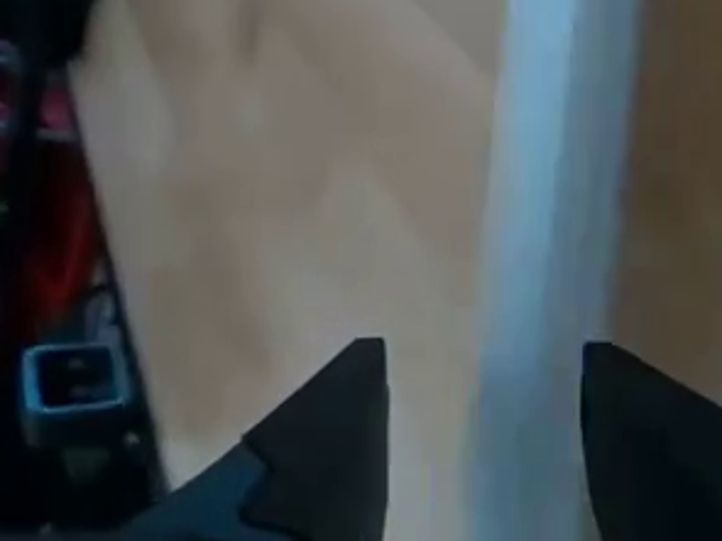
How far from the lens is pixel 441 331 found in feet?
0.583

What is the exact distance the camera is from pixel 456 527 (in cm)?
16.8

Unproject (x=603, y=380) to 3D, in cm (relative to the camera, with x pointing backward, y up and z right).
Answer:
(-9.2, -1.3, 2.8)

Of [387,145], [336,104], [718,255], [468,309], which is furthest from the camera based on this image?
[336,104]

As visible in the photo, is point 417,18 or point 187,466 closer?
point 417,18

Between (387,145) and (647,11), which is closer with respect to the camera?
(647,11)

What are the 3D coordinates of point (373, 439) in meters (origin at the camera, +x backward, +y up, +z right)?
(-0.086, -0.018, 0.001)

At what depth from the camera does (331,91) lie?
23.6cm

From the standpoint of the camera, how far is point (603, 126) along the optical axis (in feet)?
0.432

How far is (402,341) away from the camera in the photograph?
0.193 meters

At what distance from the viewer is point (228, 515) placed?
0.206ft

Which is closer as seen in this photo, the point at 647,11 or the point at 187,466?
the point at 647,11

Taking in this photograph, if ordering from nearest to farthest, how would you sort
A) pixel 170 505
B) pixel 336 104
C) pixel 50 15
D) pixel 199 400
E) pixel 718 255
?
pixel 170 505 → pixel 718 255 → pixel 336 104 → pixel 199 400 → pixel 50 15

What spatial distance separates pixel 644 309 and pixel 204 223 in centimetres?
23.3

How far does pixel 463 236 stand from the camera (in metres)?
0.171

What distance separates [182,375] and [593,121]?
245 millimetres

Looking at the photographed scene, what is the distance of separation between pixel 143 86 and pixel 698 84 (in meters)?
0.359

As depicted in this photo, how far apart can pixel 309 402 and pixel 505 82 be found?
0.291ft

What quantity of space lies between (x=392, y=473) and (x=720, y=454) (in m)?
0.123

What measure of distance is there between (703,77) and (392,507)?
0.117 meters

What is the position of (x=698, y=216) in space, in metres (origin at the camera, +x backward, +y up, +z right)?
(-0.120, 0.008, 0.052)

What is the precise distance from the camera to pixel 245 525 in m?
0.061

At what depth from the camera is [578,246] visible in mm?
134
